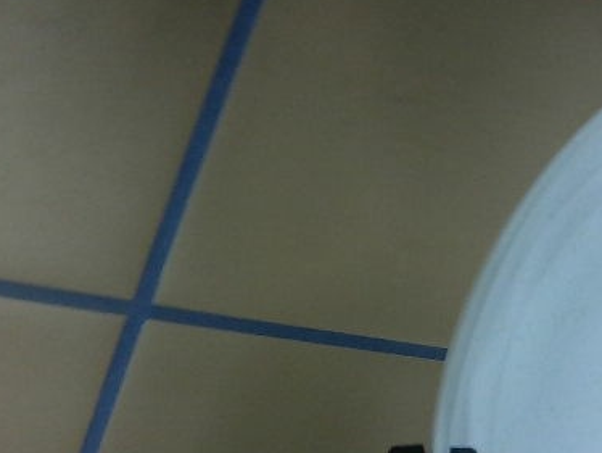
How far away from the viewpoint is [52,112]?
348 mm

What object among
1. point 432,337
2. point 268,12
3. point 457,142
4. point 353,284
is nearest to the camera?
point 268,12

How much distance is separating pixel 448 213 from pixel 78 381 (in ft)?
0.74

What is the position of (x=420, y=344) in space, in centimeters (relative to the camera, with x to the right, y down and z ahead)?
(7.6, 7.5, 46.9)

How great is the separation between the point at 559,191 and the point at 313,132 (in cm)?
23.3

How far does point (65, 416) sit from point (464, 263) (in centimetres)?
24.4

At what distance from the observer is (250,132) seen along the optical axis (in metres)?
0.38

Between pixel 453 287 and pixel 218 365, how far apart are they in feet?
0.49

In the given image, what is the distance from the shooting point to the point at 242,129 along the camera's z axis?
0.37 meters

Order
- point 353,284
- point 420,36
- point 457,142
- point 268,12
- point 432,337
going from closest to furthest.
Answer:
point 268,12
point 420,36
point 457,142
point 353,284
point 432,337

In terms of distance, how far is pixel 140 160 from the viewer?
14.50 inches

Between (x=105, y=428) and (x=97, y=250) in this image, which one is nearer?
(x=97, y=250)

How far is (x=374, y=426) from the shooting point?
0.49 meters

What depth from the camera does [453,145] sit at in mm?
407

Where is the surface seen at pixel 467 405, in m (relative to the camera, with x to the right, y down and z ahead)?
(0.037, 0.040, 0.165)

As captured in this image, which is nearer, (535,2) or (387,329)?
(535,2)

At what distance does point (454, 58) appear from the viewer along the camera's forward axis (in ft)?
1.25

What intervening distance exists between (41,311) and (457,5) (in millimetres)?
261

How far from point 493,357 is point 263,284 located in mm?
259

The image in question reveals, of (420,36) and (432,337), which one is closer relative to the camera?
(420,36)

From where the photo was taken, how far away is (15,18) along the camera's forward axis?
0.33m

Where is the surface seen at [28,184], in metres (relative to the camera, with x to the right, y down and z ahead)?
(-0.126, -0.019, 0.361)

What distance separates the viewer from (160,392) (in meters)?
0.44
